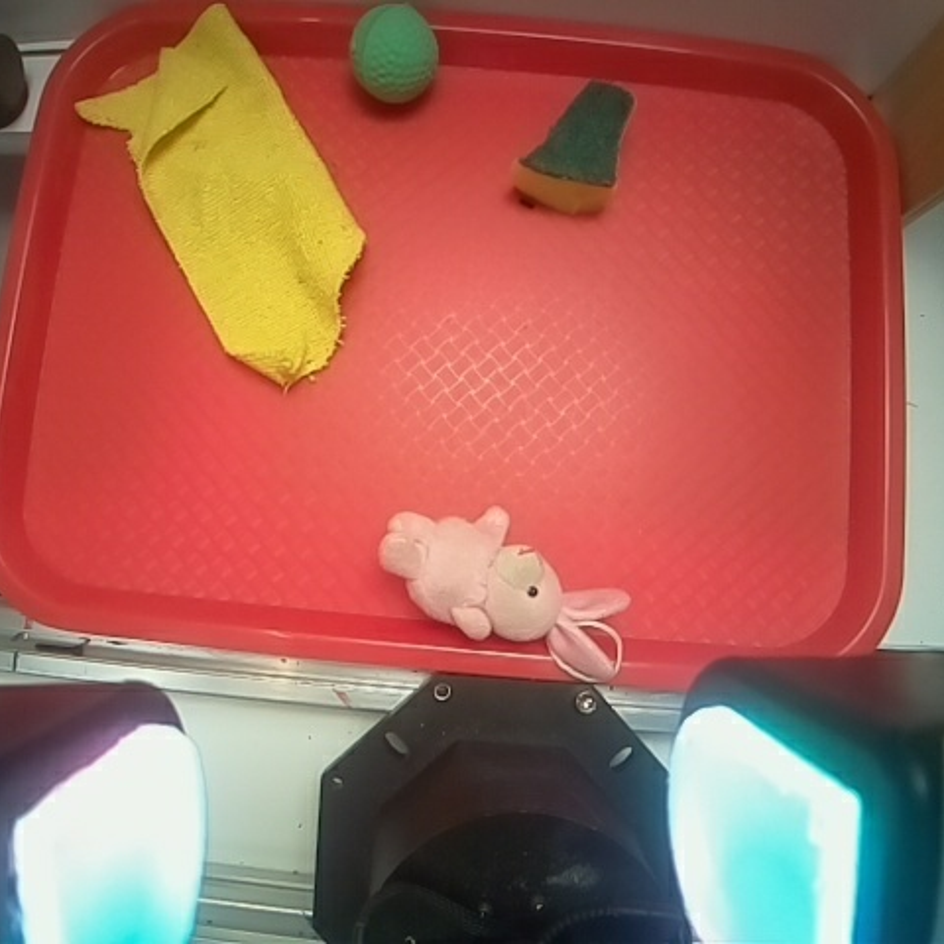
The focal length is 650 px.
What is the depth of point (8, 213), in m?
0.325
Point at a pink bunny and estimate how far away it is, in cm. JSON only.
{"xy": [476, 585], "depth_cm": 26.4}
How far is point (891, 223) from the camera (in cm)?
28.9
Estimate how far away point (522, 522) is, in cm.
29.3
